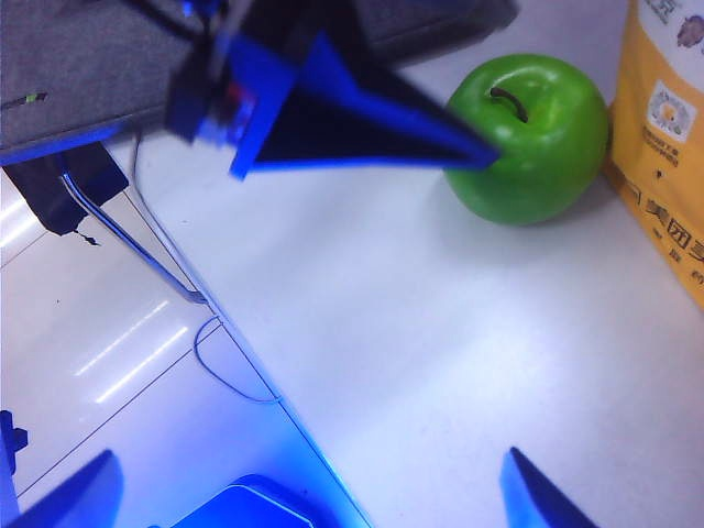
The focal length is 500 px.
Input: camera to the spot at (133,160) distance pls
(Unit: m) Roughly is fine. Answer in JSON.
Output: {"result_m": 0.37}
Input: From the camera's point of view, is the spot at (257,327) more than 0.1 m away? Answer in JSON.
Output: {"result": true}
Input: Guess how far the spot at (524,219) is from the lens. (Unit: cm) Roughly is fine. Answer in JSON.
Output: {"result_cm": 25}
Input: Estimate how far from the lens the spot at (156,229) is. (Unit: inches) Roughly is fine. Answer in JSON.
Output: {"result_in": 13}
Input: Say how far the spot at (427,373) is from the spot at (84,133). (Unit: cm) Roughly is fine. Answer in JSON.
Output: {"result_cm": 30}
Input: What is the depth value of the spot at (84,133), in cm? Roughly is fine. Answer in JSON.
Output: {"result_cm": 36}
